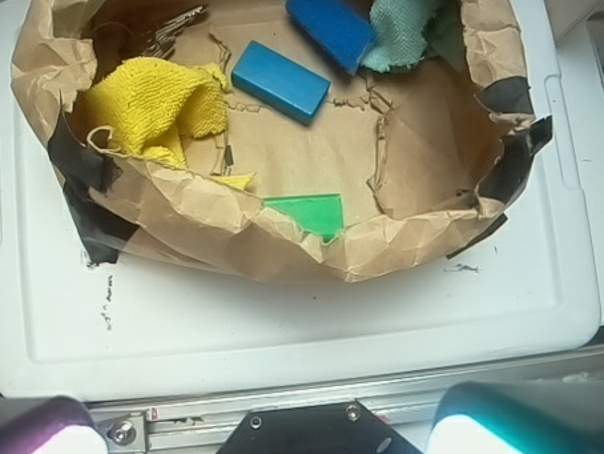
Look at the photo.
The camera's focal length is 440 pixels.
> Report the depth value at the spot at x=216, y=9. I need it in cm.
approximately 31.4 cm
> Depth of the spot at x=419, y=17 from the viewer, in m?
approximately 0.283 m
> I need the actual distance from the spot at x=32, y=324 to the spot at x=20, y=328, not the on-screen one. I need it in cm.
approximately 0.9 cm
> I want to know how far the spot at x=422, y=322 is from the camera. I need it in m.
approximately 0.304 m
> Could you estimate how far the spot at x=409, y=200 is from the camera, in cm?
approximately 30.2 cm
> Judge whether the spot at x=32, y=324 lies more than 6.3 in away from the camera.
yes
